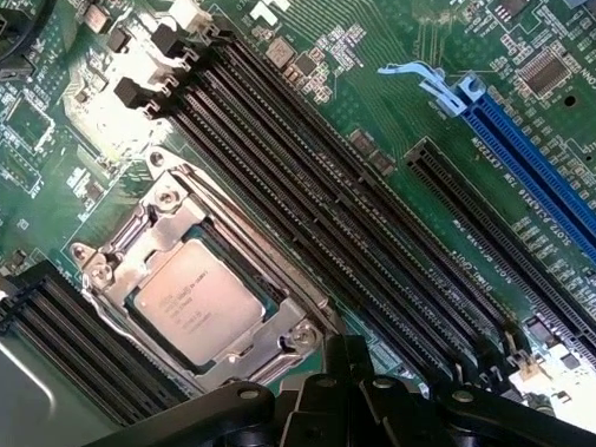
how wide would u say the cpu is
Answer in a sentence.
The cpu is roughly 0.044 metres across.
